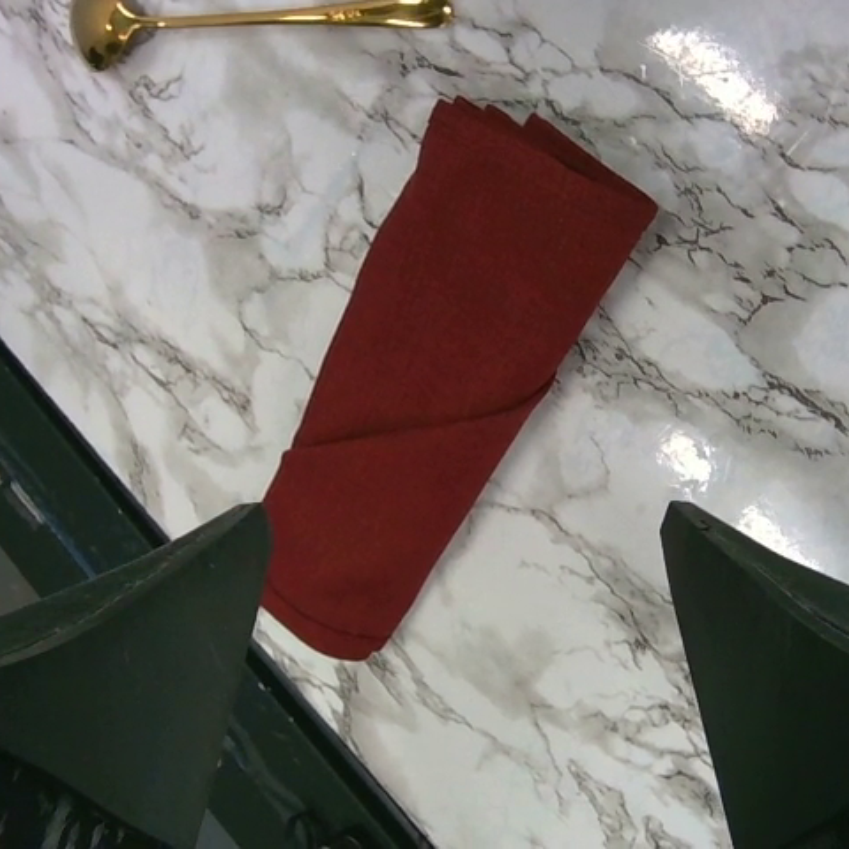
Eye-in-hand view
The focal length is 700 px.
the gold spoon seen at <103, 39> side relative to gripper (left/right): Left.
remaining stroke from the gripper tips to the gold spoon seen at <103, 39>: 26.4 centimetres.
